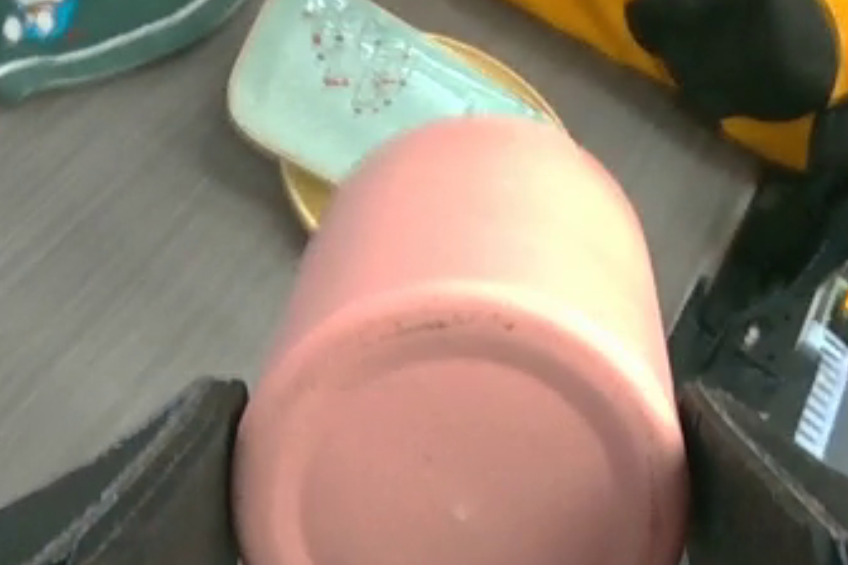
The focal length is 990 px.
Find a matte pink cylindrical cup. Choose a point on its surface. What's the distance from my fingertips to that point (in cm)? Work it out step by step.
Where the fingertips would meet: at (462, 396), depth ≈ 14.9 cm
Matte pink cylindrical cup: at (463, 485), depth ≈ 12.6 cm
Ahead = object depth - fingertip depth = 12.6 - 14.9 = -2.3 cm
Right of the fingertips ≈ 0.1 cm
Down from the fingertips ≈ 0.9 cm
Straight-line distance = √(ahead² + right² + down²) = √((-2.3)² + 0.1² + 0.9²) = 2.5 cm
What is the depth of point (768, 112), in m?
0.707
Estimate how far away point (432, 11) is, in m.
0.699
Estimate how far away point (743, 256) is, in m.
0.699
